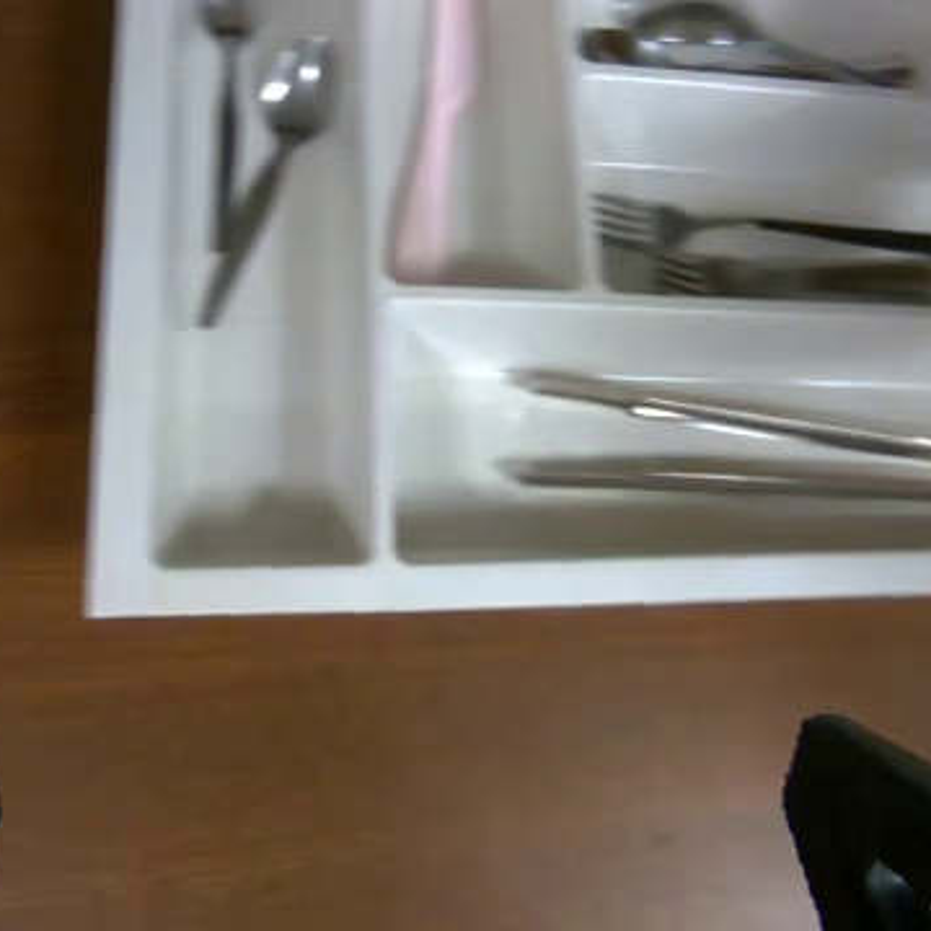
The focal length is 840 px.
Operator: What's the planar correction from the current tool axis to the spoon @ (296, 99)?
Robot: Approximately 4.3 centimeters left and 5.6 centimeters up.
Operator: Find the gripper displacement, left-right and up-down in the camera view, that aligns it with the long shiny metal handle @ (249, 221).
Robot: Correction is 6.3 centimeters left and 1.0 centimeters up.
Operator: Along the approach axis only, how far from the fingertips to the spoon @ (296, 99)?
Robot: Still 31.1 centimeters.
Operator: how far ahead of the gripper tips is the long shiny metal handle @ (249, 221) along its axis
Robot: 29.1 centimeters.
